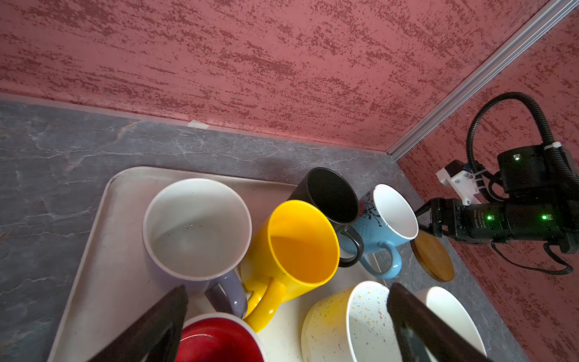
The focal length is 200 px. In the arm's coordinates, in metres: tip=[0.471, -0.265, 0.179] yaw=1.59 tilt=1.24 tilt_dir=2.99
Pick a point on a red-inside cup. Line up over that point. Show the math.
Red-inside cup: pixel (216, 338)
Spot straight below the gripper: (233, 329)
Gap right in the image ≈ 0.000 m
Gap up in the image ≈ 0.001 m
Image right, in the arm's axes = (cos(yaw), sin(yaw)) = (cos(1.59), sin(1.59)) = (-0.019, 1.000)
Image up, in the arm's axes = (-sin(yaw), cos(yaw)) = (-1.000, -0.019)
Move = gap right × image right + gap up × image up = 0.000 × (-0.019, 1.000) + 0.001 × (-1.000, -0.019) = (-0.001, 0.000) m
Target = tip + move = (0.471, -0.265) + (-0.001, 0.000) = (0.470, -0.265) m
Distance to move = √((-0.001)² + 0.000²) = 0.001 m
Lined up before moving (within 0.02 m)? 0.001 < 0.02, so yes
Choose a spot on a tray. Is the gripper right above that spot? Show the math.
Tray: pixel (115, 290)
Spot straight below the gripper: (233, 329)
Gap right in the image ≈ -0.096 m
Gap up in the image ≈ 0.033 m
Image right, in the arm's axes = (cos(yaw), sin(yaw)) = (cos(1.59), sin(1.59)) = (-0.019, 1.000)
Image up, in the arm's axes = (-sin(yaw), cos(yaw)) = (-1.000, -0.019)
Move = gap right × image right + gap up × image up = -0.096 × (-0.019, 1.000) + 0.033 × (-1.000, -0.019) = (-0.031, -0.097) m
Target = tip + move = (0.471, -0.265) + (-0.031, -0.097) = (0.440, -0.362) m
Distance to move = √((-0.031)² + (-0.097)²) = 0.102 m
Lined up (within 0.02 m)? 0.102 ≥ 0.02, so no
